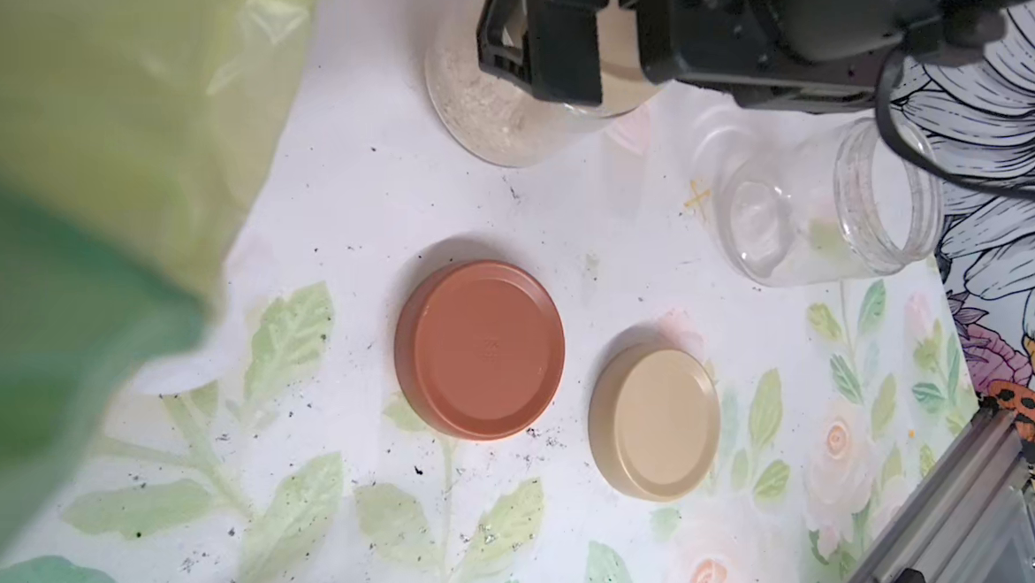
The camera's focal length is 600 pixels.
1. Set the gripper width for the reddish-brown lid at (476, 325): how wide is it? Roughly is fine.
About 8 centimetres, judging by the image.
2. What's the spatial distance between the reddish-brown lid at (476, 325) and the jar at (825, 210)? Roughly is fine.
About 20 centimetres, straight-line.
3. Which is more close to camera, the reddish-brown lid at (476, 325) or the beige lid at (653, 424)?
The reddish-brown lid is closest.
